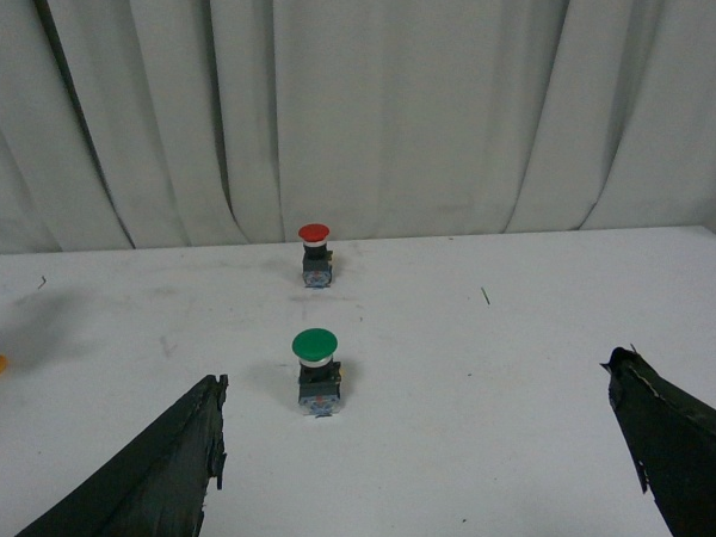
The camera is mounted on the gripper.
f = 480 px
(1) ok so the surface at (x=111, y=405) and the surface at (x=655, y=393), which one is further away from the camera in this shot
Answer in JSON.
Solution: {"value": "surface at (x=111, y=405)"}
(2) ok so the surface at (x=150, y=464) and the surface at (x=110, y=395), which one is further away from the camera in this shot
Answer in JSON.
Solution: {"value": "surface at (x=110, y=395)"}
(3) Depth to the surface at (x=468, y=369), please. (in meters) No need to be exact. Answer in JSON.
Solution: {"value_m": 0.48}
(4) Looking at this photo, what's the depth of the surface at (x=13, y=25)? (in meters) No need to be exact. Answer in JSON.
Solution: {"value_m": 0.54}
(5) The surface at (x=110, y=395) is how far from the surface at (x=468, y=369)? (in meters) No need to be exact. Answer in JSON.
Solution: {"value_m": 0.36}
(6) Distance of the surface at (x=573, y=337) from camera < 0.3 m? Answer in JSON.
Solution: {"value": false}
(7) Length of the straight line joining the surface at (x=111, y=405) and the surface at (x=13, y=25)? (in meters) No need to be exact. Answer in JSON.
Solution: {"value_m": 0.44}
